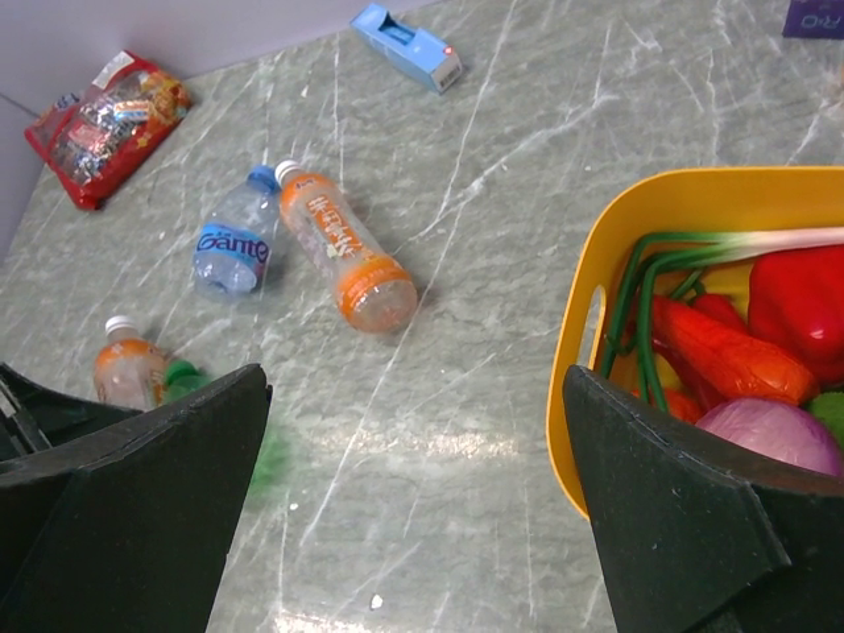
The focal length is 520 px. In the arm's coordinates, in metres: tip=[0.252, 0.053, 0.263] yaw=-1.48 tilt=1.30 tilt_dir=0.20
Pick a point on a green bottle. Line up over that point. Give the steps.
Green bottle: pixel (182, 379)
Where the gripper would land: (567, 470)
Error right in the picture ≈ -0.357 m
Error up in the picture ≈ 0.097 m
Picture right, in the arm's axes = (cos(yaw), sin(yaw)) = (cos(-1.48), sin(-1.48)) = (0.091, -0.996)
Picture up, in the arm's axes = (-sin(yaw), cos(yaw)) = (0.996, 0.091)
Move = error right × picture right + error up × picture up = -0.357 × (0.091, -0.996) + 0.097 × (0.996, 0.091) = (0.064, 0.364) m
Goal = tip + move = (0.252, 0.053) + (0.064, 0.364) = (0.316, 0.417) m
Length of the move = √(0.064² + 0.364²) = 0.370 m
Lined up before moving (within 0.02 m)? 0.370 ≥ 0.02, so no
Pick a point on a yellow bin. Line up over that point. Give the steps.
Yellow bin: pixel (745, 198)
Where the gripper would land: (567, 470)
Error right in the picture ≈ 0.132 m
Error up in the picture ≈ 0.137 m
Picture right, in the arm's axes = (cos(yaw), sin(yaw)) = (cos(-1.48), sin(-1.48)) = (0.091, -0.996)
Picture up, in the arm's axes = (-sin(yaw), cos(yaw)) = (0.996, 0.091)
Move = error right × picture right + error up × picture up = 0.132 × (0.091, -0.996) + 0.137 × (0.996, 0.091) = (0.148, -0.119) m
Goal = tip + move = (0.252, 0.053) + (0.148, -0.119) = (0.400, -0.066) m
Length of the move = √(0.148² + (-0.119)²) = 0.190 m
Lined up before moving (within 0.02 m)? 0.190 ≥ 0.02, so no
